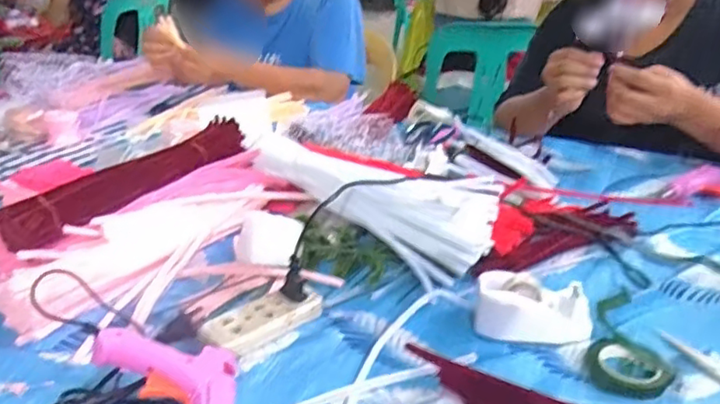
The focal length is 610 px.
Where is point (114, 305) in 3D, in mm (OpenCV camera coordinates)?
(-230, 97, 569)

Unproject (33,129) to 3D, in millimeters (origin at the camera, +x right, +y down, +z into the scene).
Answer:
(-552, -123, 1028)

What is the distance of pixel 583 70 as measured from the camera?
2.690ft

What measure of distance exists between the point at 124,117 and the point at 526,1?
4.937 feet

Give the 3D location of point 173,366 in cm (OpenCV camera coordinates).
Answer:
(-14.1, 12.4, 45.9)

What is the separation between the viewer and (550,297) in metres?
0.556

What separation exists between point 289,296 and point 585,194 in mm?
455

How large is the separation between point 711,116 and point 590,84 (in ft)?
0.634

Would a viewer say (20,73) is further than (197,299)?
Yes

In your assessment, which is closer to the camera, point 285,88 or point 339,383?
point 339,383

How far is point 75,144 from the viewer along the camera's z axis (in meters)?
1.032

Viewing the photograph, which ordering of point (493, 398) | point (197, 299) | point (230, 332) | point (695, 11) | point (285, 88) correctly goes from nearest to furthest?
1. point (493, 398)
2. point (230, 332)
3. point (197, 299)
4. point (695, 11)
5. point (285, 88)

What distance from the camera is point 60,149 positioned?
1.007 metres

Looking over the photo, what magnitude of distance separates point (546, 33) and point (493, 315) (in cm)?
77.9

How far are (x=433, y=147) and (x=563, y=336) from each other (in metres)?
0.402

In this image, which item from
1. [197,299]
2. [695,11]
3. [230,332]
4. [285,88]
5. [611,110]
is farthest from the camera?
[285,88]

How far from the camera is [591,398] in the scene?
0.483m

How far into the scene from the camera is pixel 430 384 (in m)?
0.488

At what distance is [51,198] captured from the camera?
0.603 m

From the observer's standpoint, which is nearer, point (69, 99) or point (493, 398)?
point (493, 398)

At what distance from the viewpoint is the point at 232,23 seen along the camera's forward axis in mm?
1364

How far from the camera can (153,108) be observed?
1246mm

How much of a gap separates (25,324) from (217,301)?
16.6 centimetres
